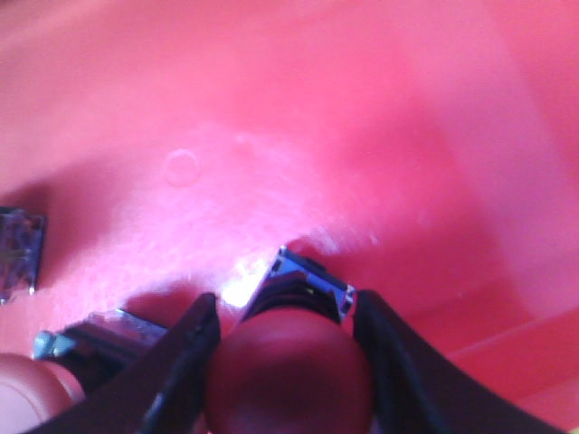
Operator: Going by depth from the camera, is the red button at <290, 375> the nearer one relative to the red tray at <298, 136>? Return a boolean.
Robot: True
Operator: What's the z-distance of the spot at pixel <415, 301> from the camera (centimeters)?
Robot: About 17.1 centimeters
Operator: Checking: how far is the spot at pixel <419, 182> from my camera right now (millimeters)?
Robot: About 175 millimeters
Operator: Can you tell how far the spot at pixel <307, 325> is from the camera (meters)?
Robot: About 0.091 meters
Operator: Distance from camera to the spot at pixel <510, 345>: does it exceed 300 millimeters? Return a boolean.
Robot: False
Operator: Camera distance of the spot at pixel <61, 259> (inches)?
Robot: About 7.4 inches
